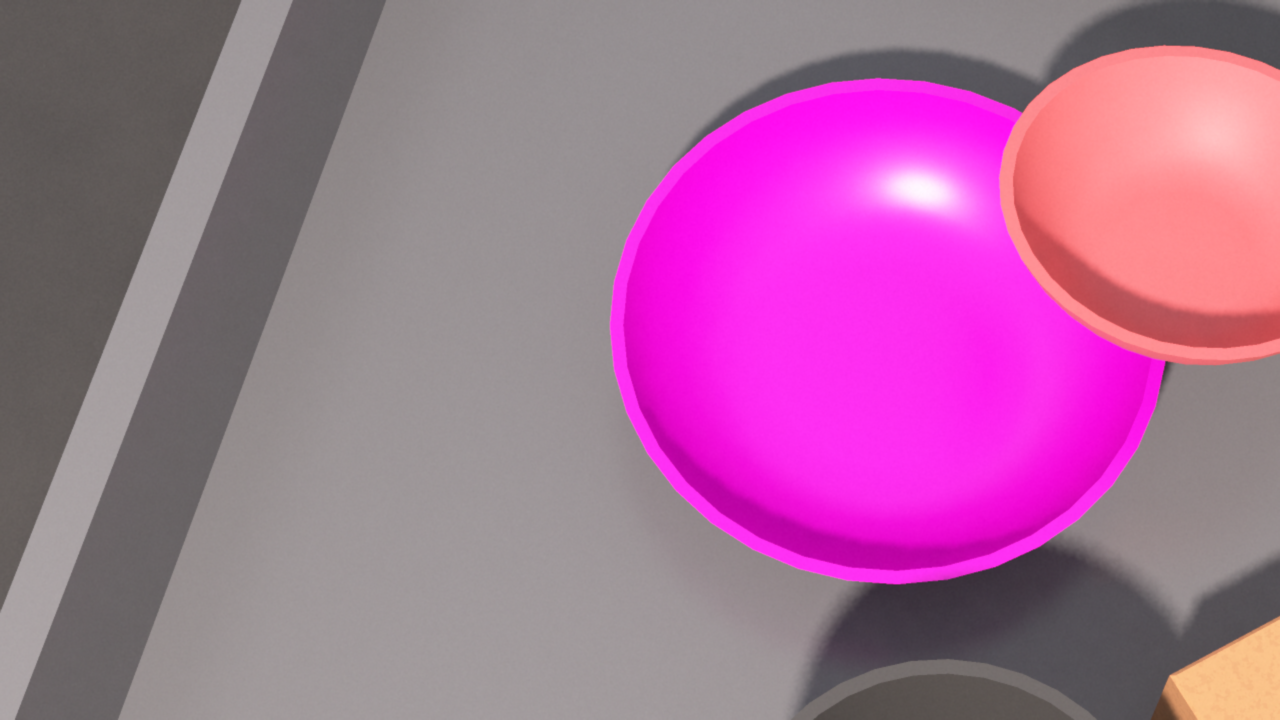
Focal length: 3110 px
Question: what is distance of the point at (103, 509) to the camera
Answer: 644 mm.

Question: is the camera less than 300 mm away from the bowl seen at (865, 342)
Answer: No.

Question: How far from the camera would you say the point at (775, 31) is?
Answer: 763 mm.

Question: The point at (365, 177) — depth?
Answer: 749 mm.

Question: How far away from the viewer does the point at (995, 302) sit?
Answer: 728 mm.

